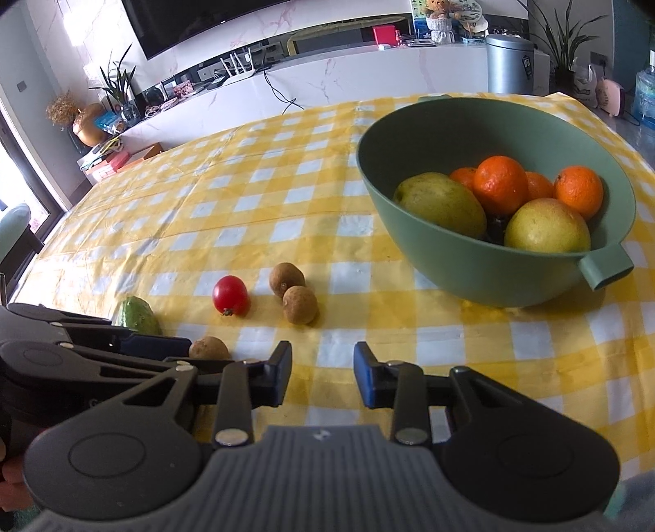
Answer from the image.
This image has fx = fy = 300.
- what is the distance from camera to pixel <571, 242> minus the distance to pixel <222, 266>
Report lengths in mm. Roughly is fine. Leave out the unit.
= -142
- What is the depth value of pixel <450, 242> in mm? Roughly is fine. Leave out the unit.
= 131
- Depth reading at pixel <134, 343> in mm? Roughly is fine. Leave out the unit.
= 173
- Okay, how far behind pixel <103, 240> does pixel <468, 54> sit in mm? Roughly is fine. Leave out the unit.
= 775
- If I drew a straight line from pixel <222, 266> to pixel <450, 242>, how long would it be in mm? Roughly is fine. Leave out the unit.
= 211
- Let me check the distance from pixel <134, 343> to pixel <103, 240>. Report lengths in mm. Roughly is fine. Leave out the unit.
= 330
